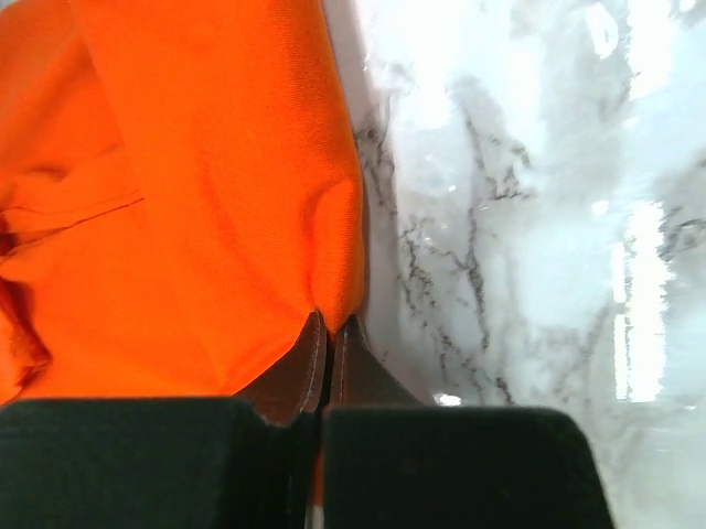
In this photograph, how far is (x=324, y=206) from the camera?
0.143m

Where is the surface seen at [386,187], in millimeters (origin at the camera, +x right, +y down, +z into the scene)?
(11, -28, 149)

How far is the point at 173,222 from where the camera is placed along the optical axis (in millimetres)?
163

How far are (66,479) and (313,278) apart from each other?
0.374 ft

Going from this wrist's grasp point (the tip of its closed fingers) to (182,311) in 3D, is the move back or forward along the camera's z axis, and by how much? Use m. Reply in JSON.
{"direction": "forward", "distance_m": 0.024}

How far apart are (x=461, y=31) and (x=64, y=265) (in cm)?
18.5

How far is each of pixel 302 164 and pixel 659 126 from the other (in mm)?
104

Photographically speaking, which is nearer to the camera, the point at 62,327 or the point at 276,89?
the point at 276,89

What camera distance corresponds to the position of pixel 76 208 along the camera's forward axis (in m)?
0.178

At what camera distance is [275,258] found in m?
0.152

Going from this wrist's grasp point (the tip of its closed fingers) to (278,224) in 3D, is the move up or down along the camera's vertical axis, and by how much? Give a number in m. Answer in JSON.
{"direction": "up", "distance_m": 0.034}

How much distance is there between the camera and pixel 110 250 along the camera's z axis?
0.180 meters

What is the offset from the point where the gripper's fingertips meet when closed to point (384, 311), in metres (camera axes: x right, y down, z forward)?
(0.017, -0.004, 0.007)

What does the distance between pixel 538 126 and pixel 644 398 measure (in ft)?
0.292

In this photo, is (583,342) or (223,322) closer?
(583,342)

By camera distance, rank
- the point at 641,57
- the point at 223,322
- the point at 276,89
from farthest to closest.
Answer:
the point at 223,322
the point at 276,89
the point at 641,57

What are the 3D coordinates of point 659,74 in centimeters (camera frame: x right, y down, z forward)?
(8.2, -5.3, 11.6)

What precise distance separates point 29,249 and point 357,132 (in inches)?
6.18

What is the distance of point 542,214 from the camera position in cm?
13.2

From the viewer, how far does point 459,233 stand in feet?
0.467

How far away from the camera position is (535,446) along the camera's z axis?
0.031 metres

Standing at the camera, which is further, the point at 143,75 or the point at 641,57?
the point at 143,75

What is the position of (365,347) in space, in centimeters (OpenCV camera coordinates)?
(0.2, 2.0, 11.1)

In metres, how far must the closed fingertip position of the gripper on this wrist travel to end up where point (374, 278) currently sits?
0.021

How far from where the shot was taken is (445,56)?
13.5cm

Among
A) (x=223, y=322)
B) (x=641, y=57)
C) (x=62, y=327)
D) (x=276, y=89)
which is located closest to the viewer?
(x=641, y=57)
